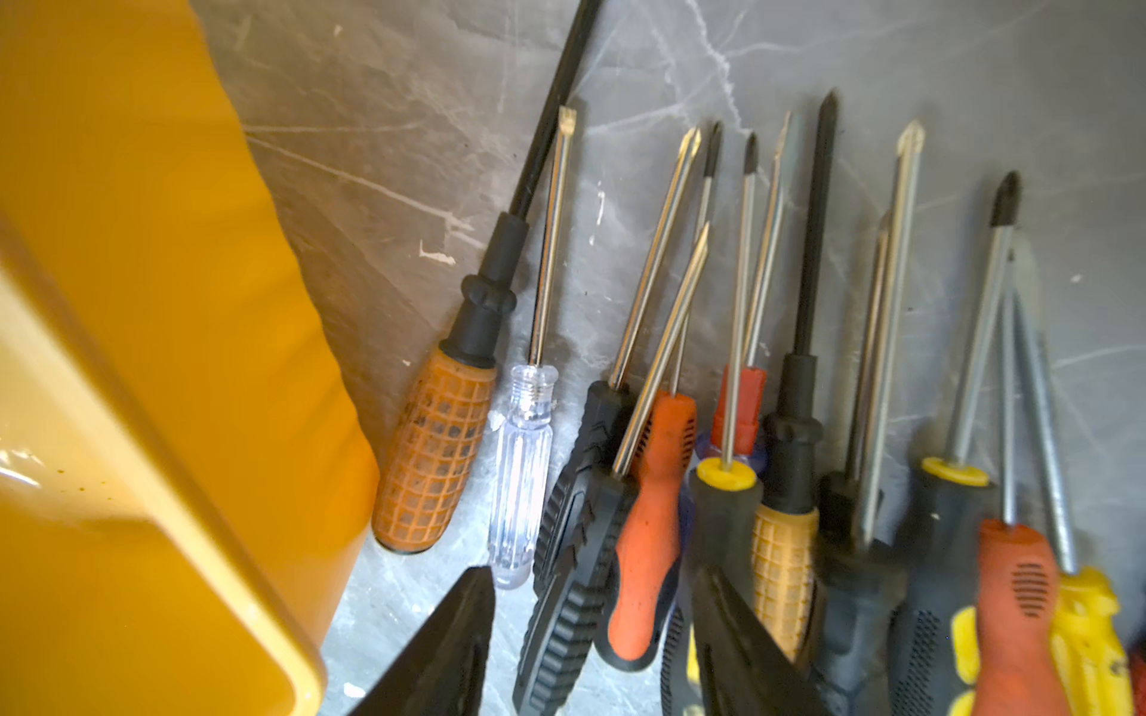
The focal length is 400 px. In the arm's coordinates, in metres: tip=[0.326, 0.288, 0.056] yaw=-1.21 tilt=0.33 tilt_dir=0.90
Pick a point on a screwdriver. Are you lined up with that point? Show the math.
Screwdriver: at (431, 451)
Going straight down, the gripper lands at: (597, 535)
Offset right in the image ≈ -0.051 m
Offset up in the image ≈ 0.019 m
Image right, in the arm's axes = (cos(yaw), sin(yaw)) = (cos(-1.21), sin(-1.21)) = (0.353, -0.936)
Image up, in the arm's axes = (-sin(yaw), cos(yaw)) = (0.936, 0.353)
Move = offset right * image right + offset up * image up = -0.051 * (0.353, -0.936) + 0.019 * (0.936, 0.353) = (0.000, 0.054) m
Target = tip + move = (0.326, 0.288) + (0.000, 0.054) = (0.326, 0.342) m
Length of the move = sqrt(0.000^2 + 0.054^2) = 0.054 m
Lined up (within 0.02 m)? 0.054 >= 0.02, so no
